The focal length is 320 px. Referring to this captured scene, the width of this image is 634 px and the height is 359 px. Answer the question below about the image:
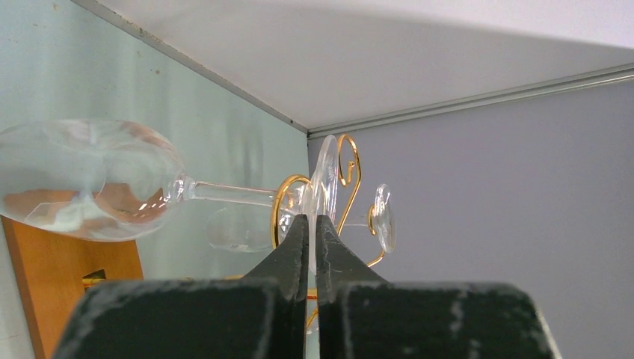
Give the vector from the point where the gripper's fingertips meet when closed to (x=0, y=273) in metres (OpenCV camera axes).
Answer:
(-0.310, 0.073, 0.163)

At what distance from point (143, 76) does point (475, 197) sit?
0.82 metres

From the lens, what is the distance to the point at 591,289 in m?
0.75

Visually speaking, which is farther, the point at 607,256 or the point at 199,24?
the point at 607,256

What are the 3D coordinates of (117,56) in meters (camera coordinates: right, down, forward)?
(-0.289, -0.177, 0.454)

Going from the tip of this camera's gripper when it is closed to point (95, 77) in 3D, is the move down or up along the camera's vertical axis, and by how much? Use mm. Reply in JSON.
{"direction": "up", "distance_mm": 154}

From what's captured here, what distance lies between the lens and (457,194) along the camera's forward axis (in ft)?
2.94

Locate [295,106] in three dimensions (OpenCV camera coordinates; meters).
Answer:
(-0.064, -0.200, 0.871)

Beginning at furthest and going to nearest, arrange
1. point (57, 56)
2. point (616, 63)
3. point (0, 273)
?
point (616, 63) → point (57, 56) → point (0, 273)

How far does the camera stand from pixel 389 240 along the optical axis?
1.090 ft

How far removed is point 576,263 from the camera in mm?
771

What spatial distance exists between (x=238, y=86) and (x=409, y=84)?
41.1 centimetres

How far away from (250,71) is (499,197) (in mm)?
705

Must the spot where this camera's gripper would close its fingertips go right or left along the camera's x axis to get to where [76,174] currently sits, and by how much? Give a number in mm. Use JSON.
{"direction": "left", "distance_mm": 149}

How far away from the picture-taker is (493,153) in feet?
2.85

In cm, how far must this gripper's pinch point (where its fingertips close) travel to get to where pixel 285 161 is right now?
73.8

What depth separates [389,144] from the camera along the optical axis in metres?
0.99

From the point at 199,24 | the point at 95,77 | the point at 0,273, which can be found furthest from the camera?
the point at 199,24

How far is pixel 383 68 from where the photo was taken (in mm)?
697

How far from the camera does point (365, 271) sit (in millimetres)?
82

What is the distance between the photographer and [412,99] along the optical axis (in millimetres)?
883

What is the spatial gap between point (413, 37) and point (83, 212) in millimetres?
582

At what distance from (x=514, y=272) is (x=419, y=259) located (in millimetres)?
238

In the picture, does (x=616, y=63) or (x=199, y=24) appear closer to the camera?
(x=199, y=24)

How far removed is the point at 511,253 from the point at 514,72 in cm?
45.1

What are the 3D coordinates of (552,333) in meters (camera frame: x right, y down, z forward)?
(0.567, 0.374, 0.774)

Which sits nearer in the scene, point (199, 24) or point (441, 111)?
point (199, 24)
